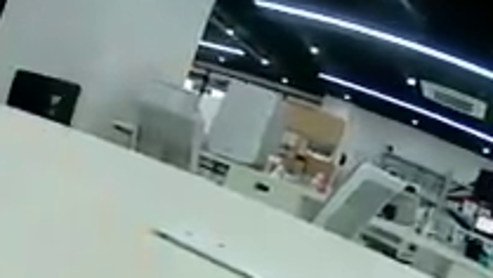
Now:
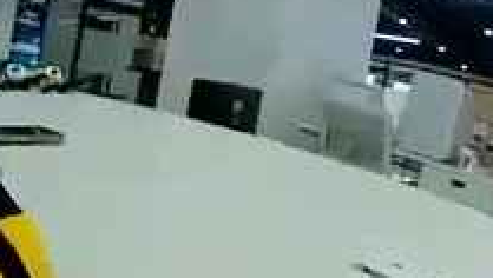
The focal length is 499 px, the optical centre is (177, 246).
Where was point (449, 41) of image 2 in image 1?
[273, 55]
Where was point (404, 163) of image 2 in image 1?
[213, 167]
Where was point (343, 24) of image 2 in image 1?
[170, 30]
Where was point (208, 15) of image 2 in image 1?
[41, 8]
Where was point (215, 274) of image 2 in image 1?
[38, 225]
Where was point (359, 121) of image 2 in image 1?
[172, 122]
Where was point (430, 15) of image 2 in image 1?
[259, 29]
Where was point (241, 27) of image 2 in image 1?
[71, 22]
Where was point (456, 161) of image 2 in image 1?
[262, 166]
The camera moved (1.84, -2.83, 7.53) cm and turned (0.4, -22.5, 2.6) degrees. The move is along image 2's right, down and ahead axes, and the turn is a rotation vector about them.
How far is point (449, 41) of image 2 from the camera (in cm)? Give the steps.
Match in image 1: (273, 55)
Lens distortion: too large to triangulate
Depth by eye: about 481.4 cm
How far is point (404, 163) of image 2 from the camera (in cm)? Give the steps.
Match in image 1: (213, 167)
Lens distortion: too large to triangulate
Depth by eye: about 220.1 cm
